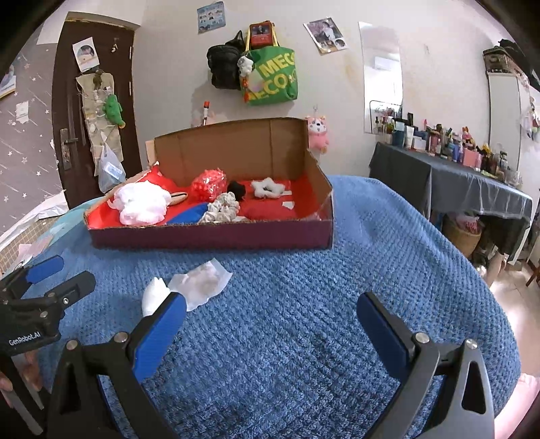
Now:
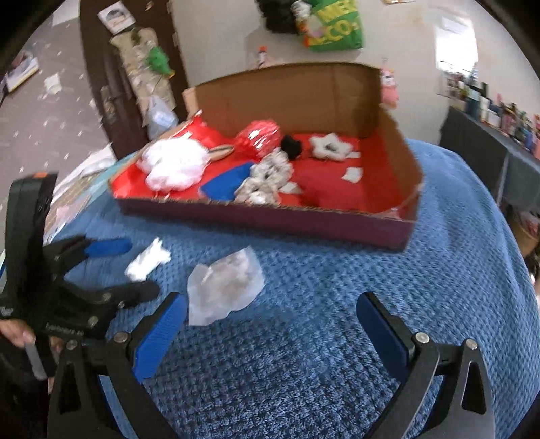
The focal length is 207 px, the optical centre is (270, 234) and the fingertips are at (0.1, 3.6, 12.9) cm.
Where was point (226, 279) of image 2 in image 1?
[201, 280]
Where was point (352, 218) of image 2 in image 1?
[288, 224]
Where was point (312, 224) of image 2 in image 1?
[259, 238]
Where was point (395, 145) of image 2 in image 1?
[316, 176]
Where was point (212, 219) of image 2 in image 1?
[180, 244]
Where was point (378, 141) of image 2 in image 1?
[305, 178]
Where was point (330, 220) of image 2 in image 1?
[273, 229]
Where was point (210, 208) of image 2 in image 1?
[182, 231]
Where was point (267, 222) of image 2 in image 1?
[226, 238]
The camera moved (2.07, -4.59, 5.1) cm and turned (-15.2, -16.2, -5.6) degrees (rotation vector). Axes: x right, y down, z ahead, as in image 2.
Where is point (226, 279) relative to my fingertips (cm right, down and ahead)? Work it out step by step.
In image 1: (201, 280)
Lens distortion: small
With the camera's turn undone = (201, 280) rotated by (15.2, 16.2, 5.6) degrees = (262, 219)
Disparity in y = 219 − 279 = -60 px
Pixels from centre = 219 − 234 = -15 px
Depth = (focal length × move down − pixels from centre × move ahead) / disparity = (207 × (-4.59) − (-15) × 5.1) / (-60) = (-950.13 − (-76.5)) / (-60) = -873.63 / (-60) = 14.6 cm
Right of the camera ≈ -3.2 cm
Down from the camera ≈ 3.3 cm
Offset = (right, down, depth) − fingertips = (-3.2, 3.3, 14.6) − (0.1, 3.6, 12.9) = (-3.3, -0.3, 1.7) cm
Would the fingertips close on that exact spot? no
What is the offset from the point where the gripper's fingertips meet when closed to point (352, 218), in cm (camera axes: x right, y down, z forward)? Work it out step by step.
In image 1: (288, 224)
Lens distortion: small
With the camera's turn undone = (288, 224) rotated by (15.2, 16.2, 5.6) degrees = (357, 169)
Disparity in y = 169 − 218 = -49 px
Pixels from centre = 169 − 234 = -65 px
Depth = (focal length × move down − pixels from centre × move ahead) / disparity = (207 × (-4.59) − (-65) × 5.1) / (-49) = (-950.13 − (-331.5)) / (-49) = -618.63 / (-49) = 12.6 cm
Right of the camera ≈ 5.3 cm
Down from the camera ≈ -1.0 cm
Offset = (right, down, depth) − fingertips = (5.3, -1.0, 12.6) − (0.1, 3.6, 12.9) = (5.2, -4.6, -0.3) cm
Would the fingertips close on that exact spot? no
